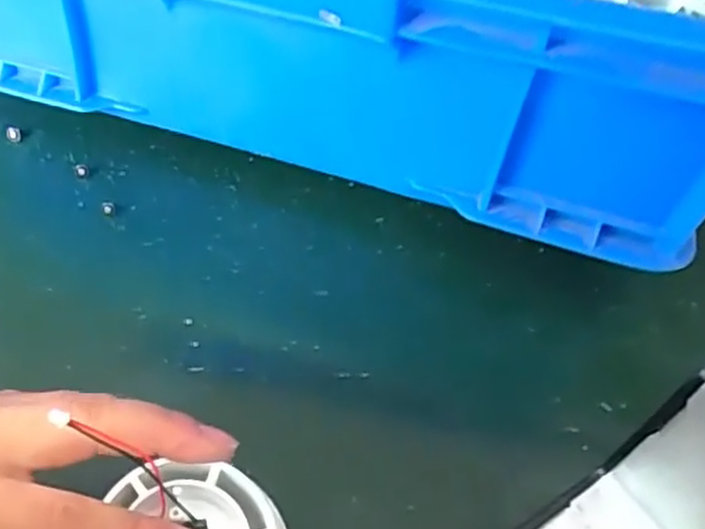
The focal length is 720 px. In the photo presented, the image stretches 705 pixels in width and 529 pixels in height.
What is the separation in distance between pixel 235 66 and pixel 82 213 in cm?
11.6

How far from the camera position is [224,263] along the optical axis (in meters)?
0.363

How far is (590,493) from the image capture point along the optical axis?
230mm

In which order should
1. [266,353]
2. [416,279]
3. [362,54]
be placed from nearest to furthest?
[362,54] → [266,353] → [416,279]

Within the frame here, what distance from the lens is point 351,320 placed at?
0.353 meters

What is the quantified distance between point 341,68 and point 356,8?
4.1 cm

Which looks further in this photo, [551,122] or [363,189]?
[363,189]

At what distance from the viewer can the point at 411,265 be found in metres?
0.376

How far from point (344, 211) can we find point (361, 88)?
0.086 metres

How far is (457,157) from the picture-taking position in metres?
0.341

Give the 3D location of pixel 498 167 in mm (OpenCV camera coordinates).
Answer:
(64, -44, 338)

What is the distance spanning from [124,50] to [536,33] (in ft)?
0.647

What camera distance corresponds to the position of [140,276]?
35.3 centimetres

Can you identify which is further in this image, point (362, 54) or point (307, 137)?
point (307, 137)

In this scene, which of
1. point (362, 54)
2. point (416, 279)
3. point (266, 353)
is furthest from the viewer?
point (416, 279)

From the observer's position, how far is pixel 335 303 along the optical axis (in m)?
0.357

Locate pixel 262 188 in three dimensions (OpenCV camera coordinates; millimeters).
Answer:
(-51, -42, 392)

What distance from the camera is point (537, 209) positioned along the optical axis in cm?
34.6

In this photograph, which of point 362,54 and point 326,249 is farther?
point 326,249

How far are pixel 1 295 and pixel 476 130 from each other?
0.791 ft

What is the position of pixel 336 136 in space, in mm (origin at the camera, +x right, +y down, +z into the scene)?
(-9, -63, 352)

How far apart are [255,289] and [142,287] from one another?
5.7 centimetres

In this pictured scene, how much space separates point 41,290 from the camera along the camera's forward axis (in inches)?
13.41
